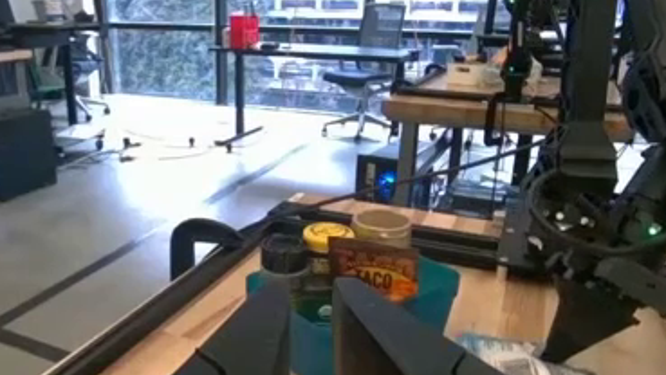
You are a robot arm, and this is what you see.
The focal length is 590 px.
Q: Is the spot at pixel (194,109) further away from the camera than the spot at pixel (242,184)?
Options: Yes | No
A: Yes
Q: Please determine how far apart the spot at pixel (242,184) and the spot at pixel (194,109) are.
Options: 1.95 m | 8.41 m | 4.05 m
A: 1.95 m
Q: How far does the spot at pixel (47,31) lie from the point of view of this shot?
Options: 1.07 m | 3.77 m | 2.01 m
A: 3.77 m
